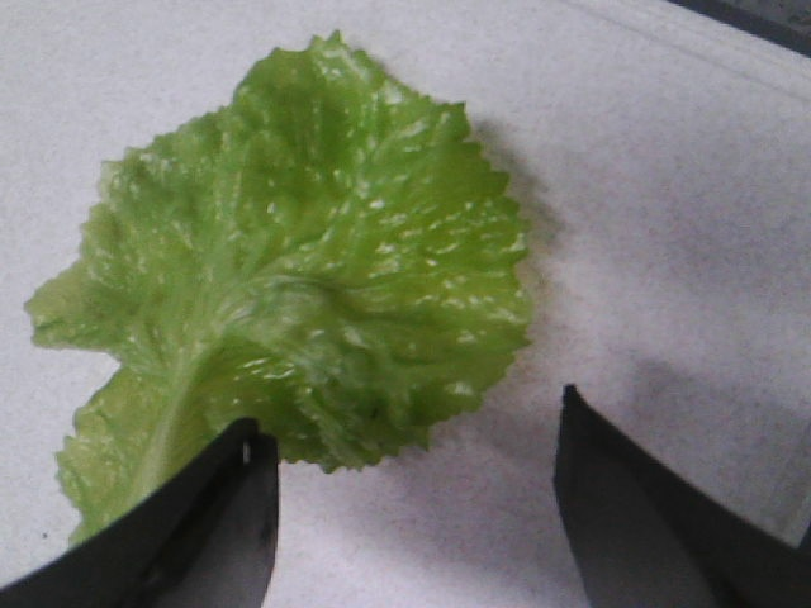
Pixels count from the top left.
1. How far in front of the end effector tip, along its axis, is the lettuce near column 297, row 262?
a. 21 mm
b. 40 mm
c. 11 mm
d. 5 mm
b. 40 mm
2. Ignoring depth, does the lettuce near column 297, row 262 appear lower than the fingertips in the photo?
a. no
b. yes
a. no
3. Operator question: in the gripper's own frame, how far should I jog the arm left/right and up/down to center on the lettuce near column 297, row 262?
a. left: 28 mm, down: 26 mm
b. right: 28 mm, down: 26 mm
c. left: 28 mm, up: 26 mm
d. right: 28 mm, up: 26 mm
c. left: 28 mm, up: 26 mm
